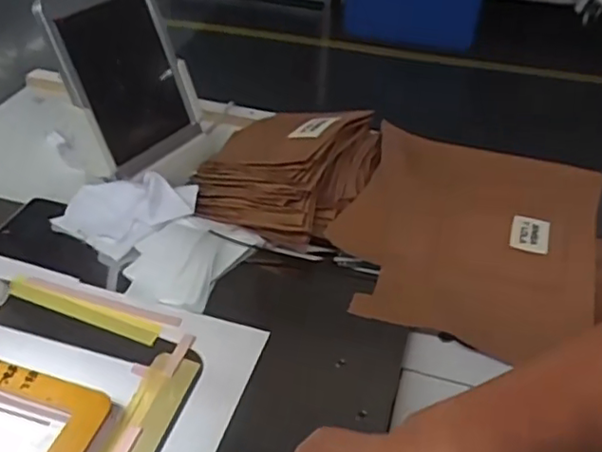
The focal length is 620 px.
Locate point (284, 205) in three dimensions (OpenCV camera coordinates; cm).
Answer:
(-1.8, -2.2, 66.0)

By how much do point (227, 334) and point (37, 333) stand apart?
0.565 ft

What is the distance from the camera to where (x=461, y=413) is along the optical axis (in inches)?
14.86

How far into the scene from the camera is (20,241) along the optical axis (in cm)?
67.0

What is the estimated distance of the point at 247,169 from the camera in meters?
0.69

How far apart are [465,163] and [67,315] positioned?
21.05 inches

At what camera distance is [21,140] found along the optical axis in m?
0.97

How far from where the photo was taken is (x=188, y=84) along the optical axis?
755 millimetres

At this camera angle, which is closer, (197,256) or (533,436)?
(533,436)

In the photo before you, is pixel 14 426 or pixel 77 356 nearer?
pixel 14 426

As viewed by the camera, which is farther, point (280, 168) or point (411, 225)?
point (411, 225)

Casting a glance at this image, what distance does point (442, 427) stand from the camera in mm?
377

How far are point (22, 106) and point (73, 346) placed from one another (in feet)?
1.71

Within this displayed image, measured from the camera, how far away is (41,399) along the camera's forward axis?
49.6cm

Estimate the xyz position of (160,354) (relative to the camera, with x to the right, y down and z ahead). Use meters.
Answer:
(-0.125, 0.115, 0.555)

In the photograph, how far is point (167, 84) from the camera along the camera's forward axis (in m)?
0.75

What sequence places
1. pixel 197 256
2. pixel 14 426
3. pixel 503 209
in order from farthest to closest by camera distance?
1. pixel 503 209
2. pixel 197 256
3. pixel 14 426

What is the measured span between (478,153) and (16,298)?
586 millimetres

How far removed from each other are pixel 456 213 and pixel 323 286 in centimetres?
27.9

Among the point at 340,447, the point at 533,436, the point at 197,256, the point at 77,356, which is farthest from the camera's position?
the point at 197,256

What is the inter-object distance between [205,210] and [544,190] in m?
0.45

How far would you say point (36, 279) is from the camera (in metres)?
0.62

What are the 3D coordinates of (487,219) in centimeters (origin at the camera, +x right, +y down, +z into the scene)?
(25.4, -0.8, 84.9)
